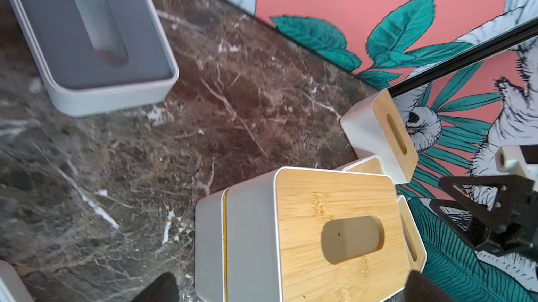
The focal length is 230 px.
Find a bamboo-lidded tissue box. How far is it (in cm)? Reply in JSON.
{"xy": [319, 259], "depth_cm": 20.2}
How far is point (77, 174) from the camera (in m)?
0.256
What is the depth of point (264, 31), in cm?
50.4
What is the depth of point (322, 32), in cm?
59.6
